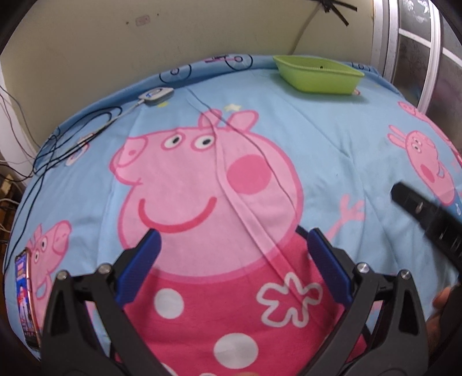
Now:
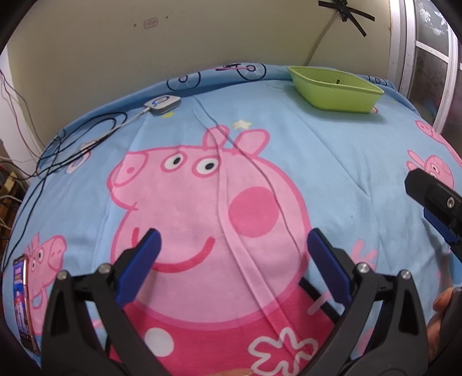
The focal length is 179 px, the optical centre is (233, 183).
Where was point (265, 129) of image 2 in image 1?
[254, 110]
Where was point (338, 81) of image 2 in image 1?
[321, 67]
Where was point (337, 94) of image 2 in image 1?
[319, 78]
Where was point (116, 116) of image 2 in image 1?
[111, 111]
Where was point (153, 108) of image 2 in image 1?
[147, 99]
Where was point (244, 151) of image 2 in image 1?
[236, 128]
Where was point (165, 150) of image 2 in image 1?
[164, 133]
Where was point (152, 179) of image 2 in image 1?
[154, 157]
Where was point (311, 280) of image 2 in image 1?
[306, 227]
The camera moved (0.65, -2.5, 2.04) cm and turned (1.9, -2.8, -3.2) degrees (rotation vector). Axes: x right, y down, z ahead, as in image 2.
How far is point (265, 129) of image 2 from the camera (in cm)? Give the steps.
In image 1: (254, 110)
Lens distortion: too large to triangulate
Estimated depth ≈ 22.6 cm
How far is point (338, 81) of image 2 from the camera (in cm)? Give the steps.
In image 1: (321, 67)
Lens distortion: too large to triangulate
Estimated depth ≈ 32.7 cm
